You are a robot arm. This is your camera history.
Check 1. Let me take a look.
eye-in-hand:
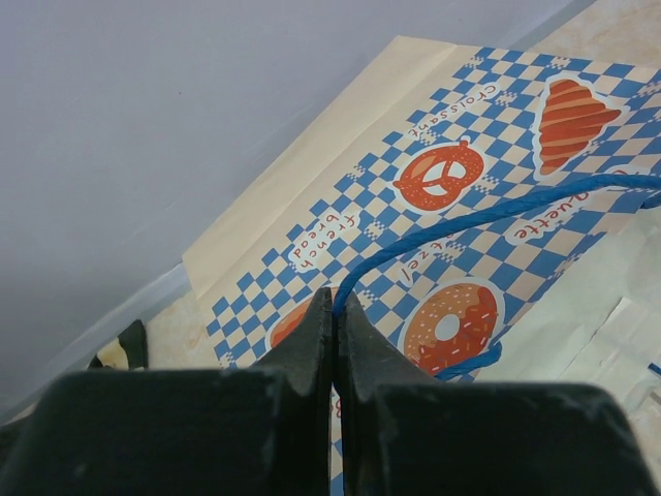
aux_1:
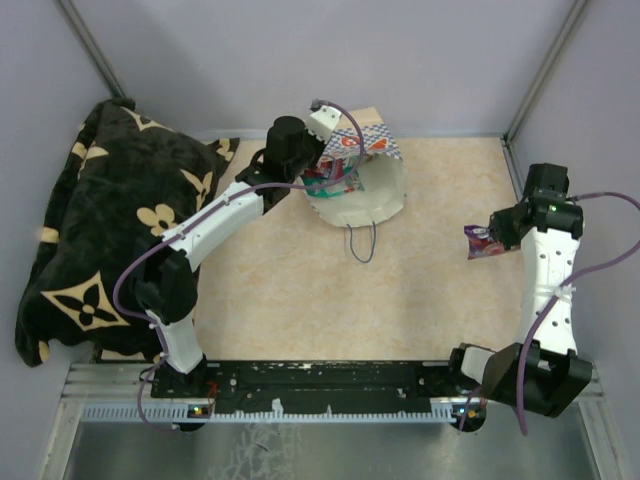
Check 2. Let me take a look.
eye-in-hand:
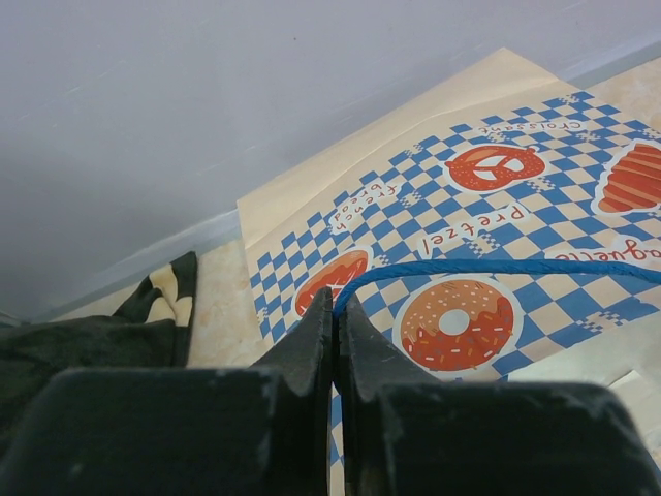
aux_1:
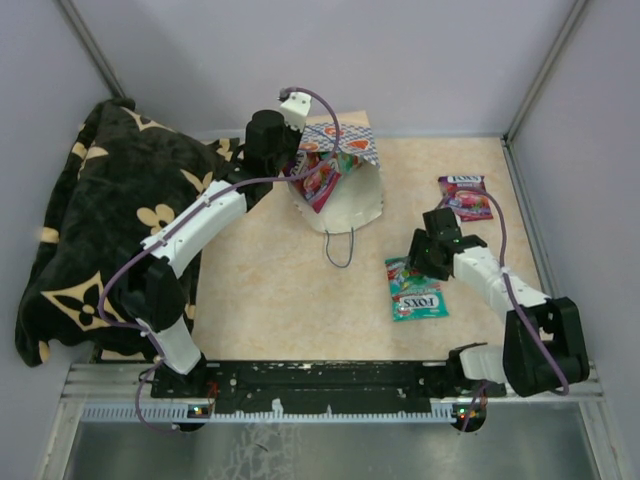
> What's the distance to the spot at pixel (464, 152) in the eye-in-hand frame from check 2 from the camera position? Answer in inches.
Around 10.4 inches.
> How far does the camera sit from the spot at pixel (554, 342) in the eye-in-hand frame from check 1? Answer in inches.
About 13.6 inches from the camera.
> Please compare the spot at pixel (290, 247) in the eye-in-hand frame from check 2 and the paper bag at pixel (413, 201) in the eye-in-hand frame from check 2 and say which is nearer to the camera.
The paper bag at pixel (413, 201) in the eye-in-hand frame from check 2.
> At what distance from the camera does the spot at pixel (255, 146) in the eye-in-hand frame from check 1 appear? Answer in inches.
Roughly 17.8 inches from the viewpoint.
